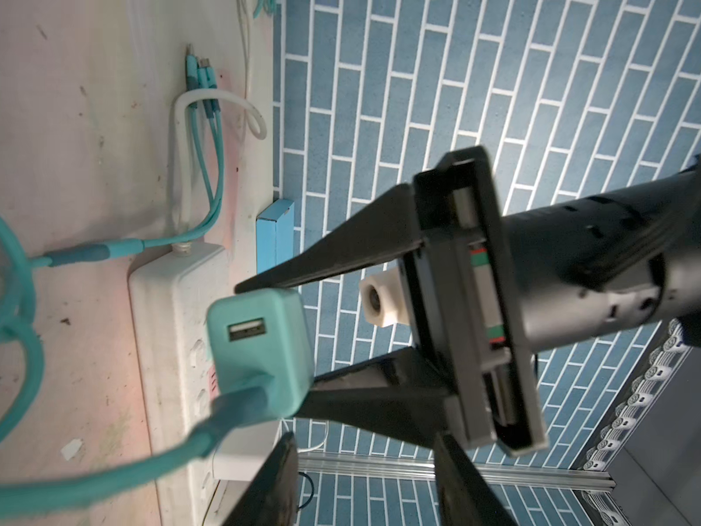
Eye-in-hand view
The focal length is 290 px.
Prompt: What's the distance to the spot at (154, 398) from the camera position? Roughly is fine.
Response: It's about 21 centimeters away.

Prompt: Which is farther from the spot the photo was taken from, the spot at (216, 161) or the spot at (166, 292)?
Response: It's the spot at (216, 161).

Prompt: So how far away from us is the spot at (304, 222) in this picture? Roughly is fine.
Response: About 56 centimeters from the camera.

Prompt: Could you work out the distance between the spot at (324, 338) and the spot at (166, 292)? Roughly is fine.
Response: The distance is about 48 centimeters.

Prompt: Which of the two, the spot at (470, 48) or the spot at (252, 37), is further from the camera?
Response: It would be the spot at (470, 48).

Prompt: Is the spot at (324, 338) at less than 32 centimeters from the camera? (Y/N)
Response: N.

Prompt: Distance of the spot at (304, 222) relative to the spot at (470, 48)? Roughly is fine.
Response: I get 37 centimeters.

